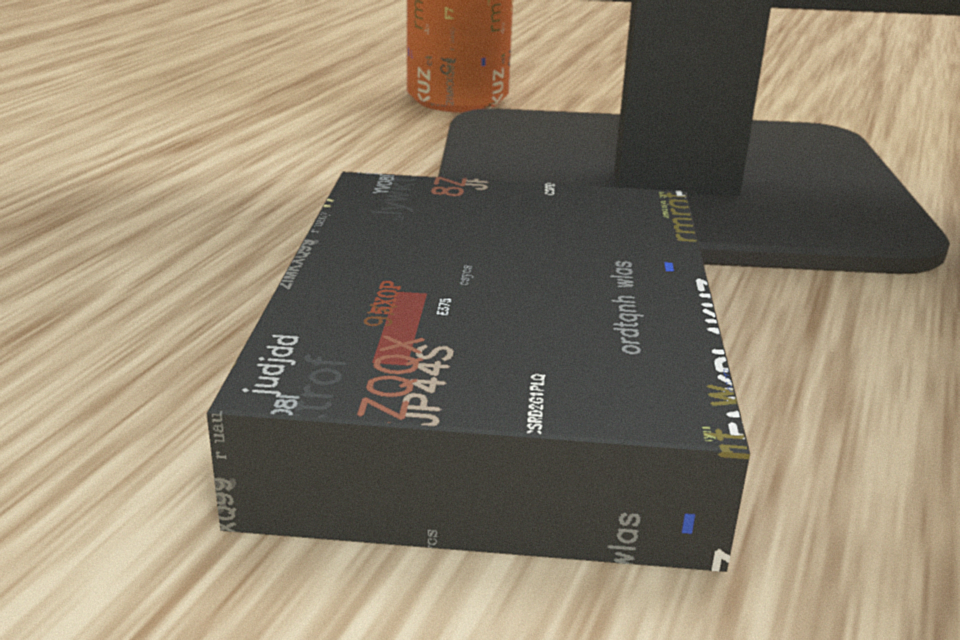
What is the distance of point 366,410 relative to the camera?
0.829 feet

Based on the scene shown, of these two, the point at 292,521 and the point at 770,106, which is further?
the point at 770,106

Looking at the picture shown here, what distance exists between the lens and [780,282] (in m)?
0.41

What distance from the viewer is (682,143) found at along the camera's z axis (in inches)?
17.74

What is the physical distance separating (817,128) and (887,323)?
0.655 feet

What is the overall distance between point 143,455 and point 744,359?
20.0 cm

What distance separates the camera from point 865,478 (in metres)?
0.30

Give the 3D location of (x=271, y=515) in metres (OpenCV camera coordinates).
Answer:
(-0.054, 0.051, 0.265)

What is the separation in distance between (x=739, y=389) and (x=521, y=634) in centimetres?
13.3

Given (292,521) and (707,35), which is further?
(707,35)

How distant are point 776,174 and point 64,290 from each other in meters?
0.32

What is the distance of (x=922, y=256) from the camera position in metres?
0.41

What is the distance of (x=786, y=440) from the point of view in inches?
12.37

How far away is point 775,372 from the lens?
34.9 cm

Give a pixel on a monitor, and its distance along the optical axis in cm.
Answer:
(703, 144), 45.0 cm

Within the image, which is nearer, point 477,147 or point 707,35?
point 707,35

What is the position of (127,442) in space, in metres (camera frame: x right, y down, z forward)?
(-0.104, 0.036, 0.303)

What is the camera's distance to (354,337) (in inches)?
11.16
